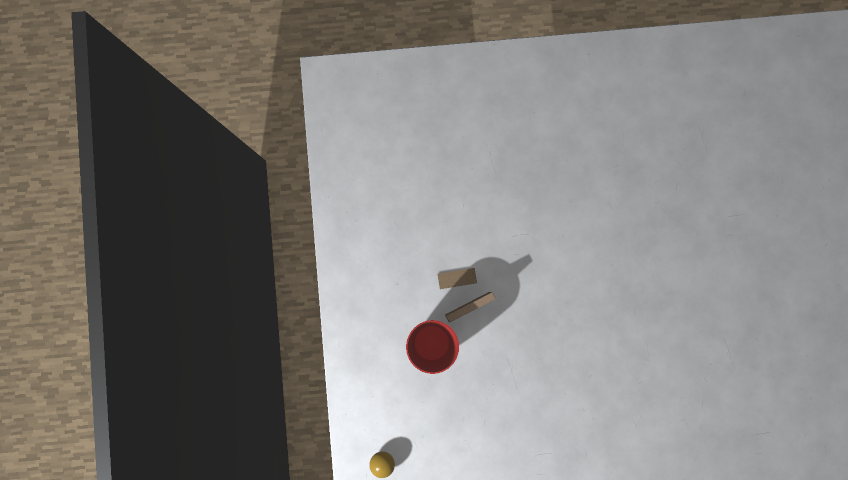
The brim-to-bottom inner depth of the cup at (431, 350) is 82 millimetres.
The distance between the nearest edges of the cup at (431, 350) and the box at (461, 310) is 6 millimetres.
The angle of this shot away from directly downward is 4°.
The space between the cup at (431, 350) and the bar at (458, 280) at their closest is 60 millimetres.
